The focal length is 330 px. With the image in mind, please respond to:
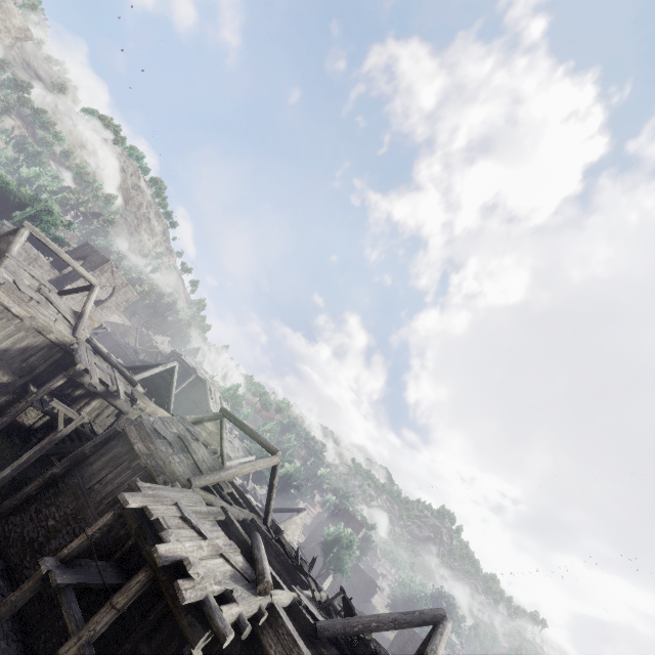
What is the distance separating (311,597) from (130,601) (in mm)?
8299

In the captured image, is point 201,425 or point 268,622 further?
point 201,425

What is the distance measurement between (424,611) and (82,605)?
11.3 meters

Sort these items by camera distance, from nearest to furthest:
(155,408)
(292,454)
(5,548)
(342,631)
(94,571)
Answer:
(94,571)
(342,631)
(5,548)
(155,408)
(292,454)

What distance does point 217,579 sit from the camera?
28.5 ft

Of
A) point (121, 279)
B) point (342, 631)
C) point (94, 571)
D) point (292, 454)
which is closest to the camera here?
point (94, 571)

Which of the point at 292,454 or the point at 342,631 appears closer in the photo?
the point at 342,631

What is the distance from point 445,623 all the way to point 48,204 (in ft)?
161

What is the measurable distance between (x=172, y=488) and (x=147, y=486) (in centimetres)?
112

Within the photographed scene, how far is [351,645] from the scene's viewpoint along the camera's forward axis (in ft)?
37.9

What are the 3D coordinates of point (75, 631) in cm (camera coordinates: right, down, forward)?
(-622, 750, 807)

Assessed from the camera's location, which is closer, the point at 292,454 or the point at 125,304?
the point at 125,304

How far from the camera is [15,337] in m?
17.0

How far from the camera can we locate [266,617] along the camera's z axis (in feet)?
30.9

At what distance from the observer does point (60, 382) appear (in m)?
17.2

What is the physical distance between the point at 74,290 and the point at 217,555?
858 inches

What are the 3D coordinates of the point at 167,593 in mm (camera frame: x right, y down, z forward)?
(-4035, 6690, 8250)

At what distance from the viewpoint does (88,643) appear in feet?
26.1

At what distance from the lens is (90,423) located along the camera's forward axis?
20.8m

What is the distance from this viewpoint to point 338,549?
42.2 meters

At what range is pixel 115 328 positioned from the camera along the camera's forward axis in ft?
189

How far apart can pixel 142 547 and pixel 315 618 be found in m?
7.48

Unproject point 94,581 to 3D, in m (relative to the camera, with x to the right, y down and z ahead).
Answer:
(-6.76, 7.38, 9.51)
